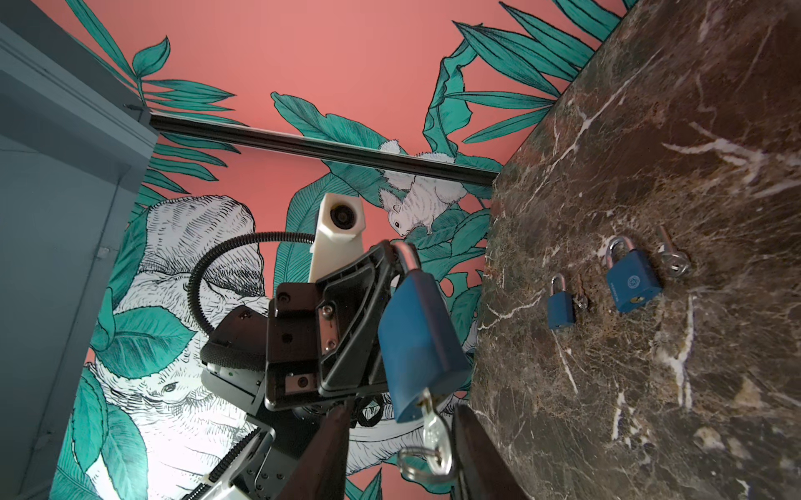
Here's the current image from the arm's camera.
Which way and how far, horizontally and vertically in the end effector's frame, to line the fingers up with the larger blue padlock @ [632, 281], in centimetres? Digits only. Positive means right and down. [+19.3, +3.0]
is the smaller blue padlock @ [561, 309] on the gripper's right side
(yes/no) Yes.
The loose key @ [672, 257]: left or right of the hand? right
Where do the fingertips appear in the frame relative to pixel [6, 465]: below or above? Above.
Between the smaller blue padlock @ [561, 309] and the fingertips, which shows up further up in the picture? The smaller blue padlock @ [561, 309].
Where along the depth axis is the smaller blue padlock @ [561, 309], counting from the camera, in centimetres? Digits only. 32.1
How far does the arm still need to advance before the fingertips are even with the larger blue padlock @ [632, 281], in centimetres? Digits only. 13.1
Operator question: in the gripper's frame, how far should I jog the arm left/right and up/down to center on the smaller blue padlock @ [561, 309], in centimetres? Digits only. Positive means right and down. [+19.1, +10.5]
